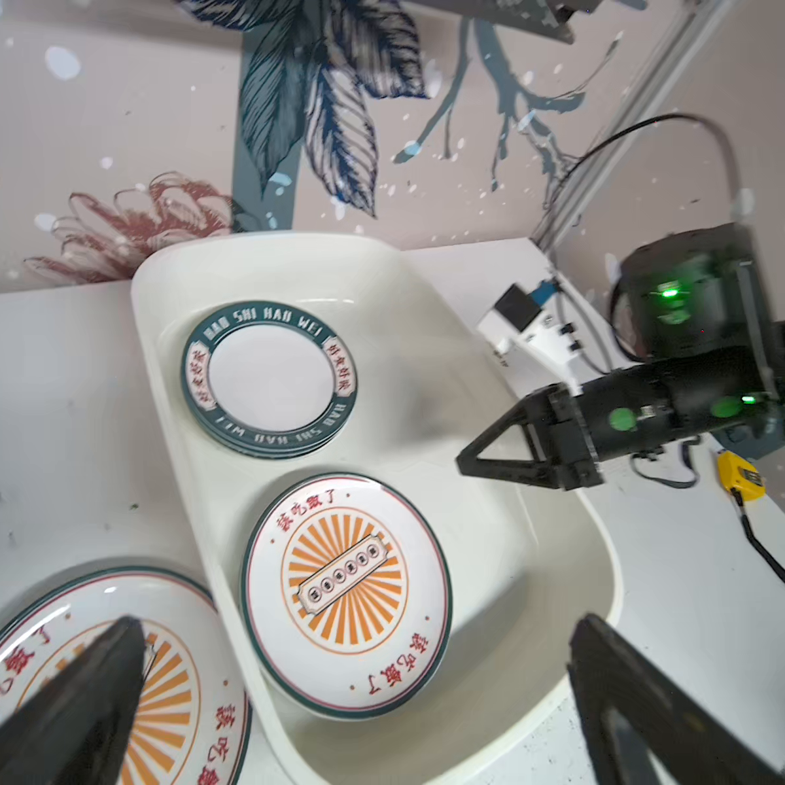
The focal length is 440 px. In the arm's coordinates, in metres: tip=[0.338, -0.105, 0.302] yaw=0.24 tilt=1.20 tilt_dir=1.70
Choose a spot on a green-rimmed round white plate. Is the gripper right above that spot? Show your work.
Green-rimmed round white plate: at (269, 377)
Going straight down, the gripper lands at: (237, 742)
Error right in the picture ≈ -0.017 m (as if seen from straight overhead; perspective puts the point's pixel right of the landing spot)
Error up in the picture ≈ 0.286 m
Picture right, in the arm's axes = (cos(yaw), sin(yaw)) = (cos(0.24), sin(0.24)) = (0.971, 0.238)
Picture up, in the arm's axes = (-sin(yaw), cos(yaw)) = (-0.238, 0.971)
Move = error right × picture right + error up × picture up = -0.017 × (0.971, 0.238) + 0.286 × (-0.238, 0.971) = (-0.085, 0.274) m
New position = tip + move = (0.338, -0.105) + (-0.085, 0.274) = (0.253, 0.169) m
Distance to move = √((-0.085)² + 0.274²) = 0.287 m
Lined up (within 0.02 m)? 0.287 ≥ 0.02, so no
